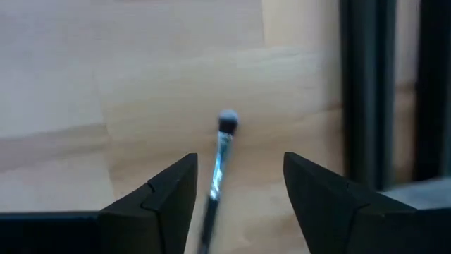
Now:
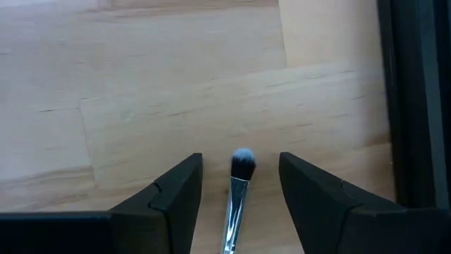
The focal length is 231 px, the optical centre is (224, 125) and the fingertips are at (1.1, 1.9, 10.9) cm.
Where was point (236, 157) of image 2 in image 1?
[222, 117]
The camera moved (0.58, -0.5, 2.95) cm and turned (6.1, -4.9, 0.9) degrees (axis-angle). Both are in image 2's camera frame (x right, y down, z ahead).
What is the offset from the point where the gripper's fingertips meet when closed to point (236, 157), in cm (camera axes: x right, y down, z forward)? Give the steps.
Match in image 1: (222, 117)
Lens distortion: small
Without the rotation = (222, 117) rotated by (-6.1, 4.9, -0.9) degrees = (242, 142)
Disparity in y = 142 - 157 = -15 px
Pixels from centre = 142 - 125 = 17 px
Depth = (focal length * move down - pixels from centre * move ahead) / disparity = (231 * (-0.5) - 17 * 2.95) / (-15) = (-115.5 - 50.15) / (-15) = -165.65 / (-15) = 11.0 cm
Right of the camera = (x - centre x) * depth / focal length = (236 - 224) * 11.0 / 231 = 0.6 cm
Down from the camera = (y - centre y) * depth / focal length = (157 - 125) * 11.0 / 231 = 1.5 cm
Offset = (right, down, depth) - fingertips = (0.6, 1.5, 11.0) - (1.1, 1.9, 10.9) = (-0.5, -0.4, 0.1) cm
Would closing now pinch that exact spot? yes
